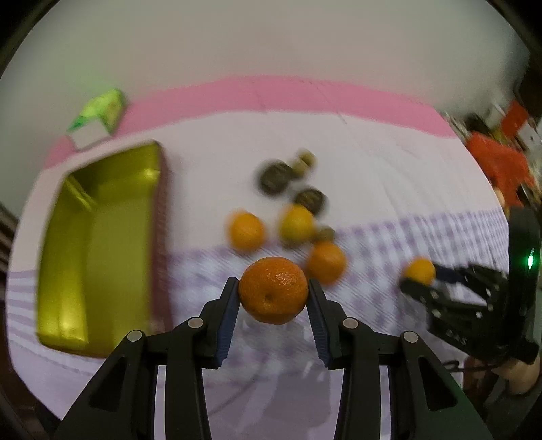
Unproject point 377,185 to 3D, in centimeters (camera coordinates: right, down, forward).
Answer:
(15.3, -6.3, 26.8)

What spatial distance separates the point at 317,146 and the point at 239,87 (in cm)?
23.9

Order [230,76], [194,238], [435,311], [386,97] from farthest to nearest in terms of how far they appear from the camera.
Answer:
[386,97] > [230,76] > [194,238] > [435,311]

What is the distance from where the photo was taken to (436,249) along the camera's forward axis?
225mm

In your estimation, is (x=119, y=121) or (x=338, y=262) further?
(x=119, y=121)

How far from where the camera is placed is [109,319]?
0.156m

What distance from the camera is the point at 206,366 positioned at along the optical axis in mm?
63

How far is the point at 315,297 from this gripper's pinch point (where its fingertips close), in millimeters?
39

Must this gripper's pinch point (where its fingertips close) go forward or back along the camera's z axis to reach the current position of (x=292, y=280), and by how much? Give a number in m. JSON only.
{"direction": "back", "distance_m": 0.027}

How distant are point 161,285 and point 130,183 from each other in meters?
0.174

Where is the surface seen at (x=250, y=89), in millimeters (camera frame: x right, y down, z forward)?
(-46, -294, 367)

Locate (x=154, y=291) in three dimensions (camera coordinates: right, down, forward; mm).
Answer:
(-90, 48, 137)

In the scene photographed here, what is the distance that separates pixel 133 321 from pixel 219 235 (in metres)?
0.132

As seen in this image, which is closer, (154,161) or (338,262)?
(338,262)

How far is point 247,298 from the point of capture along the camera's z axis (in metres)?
0.104

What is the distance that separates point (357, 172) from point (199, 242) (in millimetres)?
231

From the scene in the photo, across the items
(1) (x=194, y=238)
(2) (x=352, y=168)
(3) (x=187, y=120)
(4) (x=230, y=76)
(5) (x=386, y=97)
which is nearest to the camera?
(1) (x=194, y=238)

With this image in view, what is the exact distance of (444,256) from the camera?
223 millimetres

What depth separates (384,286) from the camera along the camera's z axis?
7.90 inches

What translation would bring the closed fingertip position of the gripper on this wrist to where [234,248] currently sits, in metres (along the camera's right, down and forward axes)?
(-0.037, -0.015, 0.078)

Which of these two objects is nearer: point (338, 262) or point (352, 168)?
point (338, 262)

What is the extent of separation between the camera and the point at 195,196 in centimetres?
23.5

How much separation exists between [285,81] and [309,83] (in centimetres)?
5.9

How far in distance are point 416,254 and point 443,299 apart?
10.2 cm

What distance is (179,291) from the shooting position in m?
0.183

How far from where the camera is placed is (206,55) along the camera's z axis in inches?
12.11

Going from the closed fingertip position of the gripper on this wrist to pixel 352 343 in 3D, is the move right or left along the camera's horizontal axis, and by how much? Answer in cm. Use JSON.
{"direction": "right", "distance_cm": 3.0}
